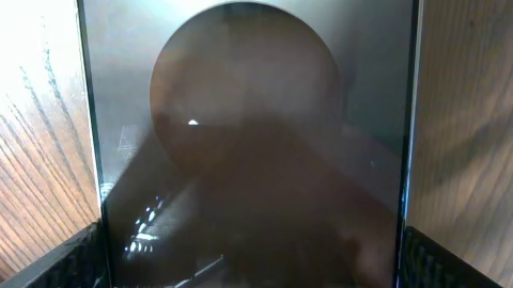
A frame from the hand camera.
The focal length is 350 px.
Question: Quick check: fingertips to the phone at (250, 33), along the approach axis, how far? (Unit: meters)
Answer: Something like 0.012 meters.

